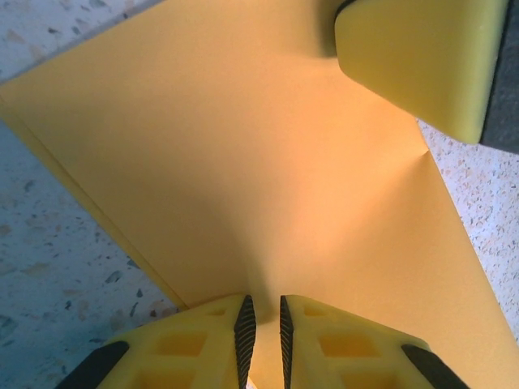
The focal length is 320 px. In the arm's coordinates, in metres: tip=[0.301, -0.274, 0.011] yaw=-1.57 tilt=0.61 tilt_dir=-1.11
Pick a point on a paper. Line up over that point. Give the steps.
Paper: at (244, 161)
Where the gripper would land: (262, 308)
Gap right in the image ~ -0.006 m
Gap up in the image ~ 0.044 m
Image right, in the arm's axes = (cos(yaw), sin(yaw)) = (cos(-1.57), sin(-1.57)) = (0.001, -1.000)
Image up, in the arm's axes = (-sin(yaw), cos(yaw)) = (1.000, 0.001)
Move = gap right * image right + gap up * image up = -0.006 * (0.001, -1.000) + 0.044 * (1.000, 0.001) = (0.044, 0.006) m
New position = tip + move = (0.301, -0.274) + (0.044, 0.006) = (0.345, -0.268) m
Distance to move = sqrt(0.044**2 + 0.006**2) = 0.044 m
Already lined up (within 0.02 m)? 0.044 >= 0.02, so no
